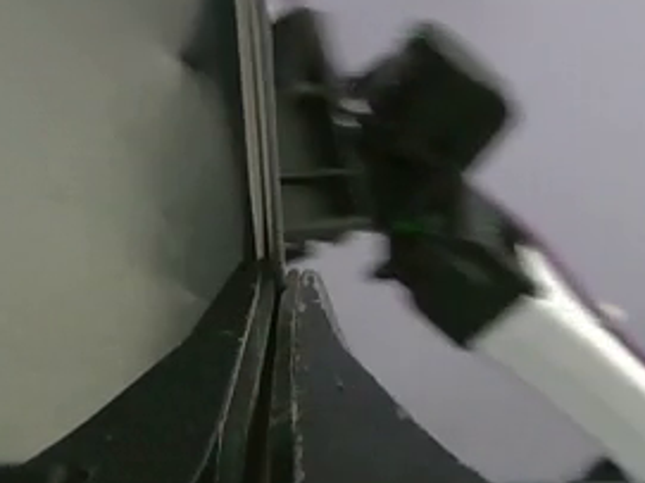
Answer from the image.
Q: Tell me which of the surface at x=22, y=438 and the surface at x=196, y=408 sits nearer to the lens.
A: the surface at x=196, y=408
Q: Tell me which of the surface at x=417, y=77 and the surface at x=289, y=396 sits nearer to the lens.
A: the surface at x=289, y=396
Q: Tell me which of the surface at x=177, y=467 and the surface at x=94, y=122 sits nearer to the lens.
A: the surface at x=177, y=467
Q: camera to the surface at x=132, y=17 distance pls
Use inches. Round it.
A: approximately 6 inches
Q: Distance of the surface at x=22, y=438 relative to the surface at x=94, y=122? Use inches. Round it.
A: approximately 2 inches
Q: Distance, the surface at x=177, y=467 to the surface at x=132, y=17? Use inches. Round it.
A: approximately 4 inches
